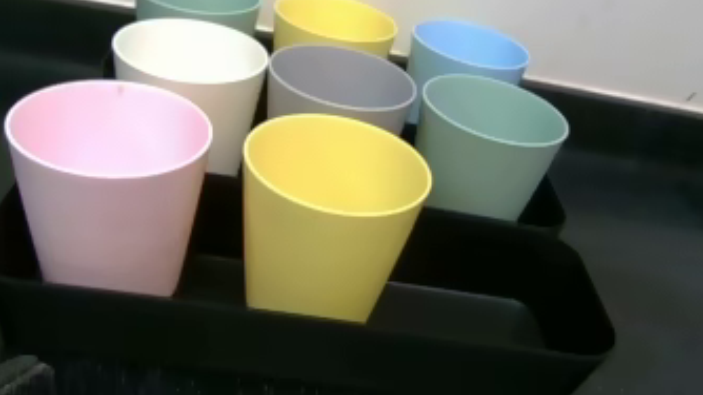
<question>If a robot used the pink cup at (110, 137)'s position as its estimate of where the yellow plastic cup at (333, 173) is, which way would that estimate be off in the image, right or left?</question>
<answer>left</answer>
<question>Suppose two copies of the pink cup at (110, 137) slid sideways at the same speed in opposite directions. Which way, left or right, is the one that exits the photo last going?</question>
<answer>right</answer>
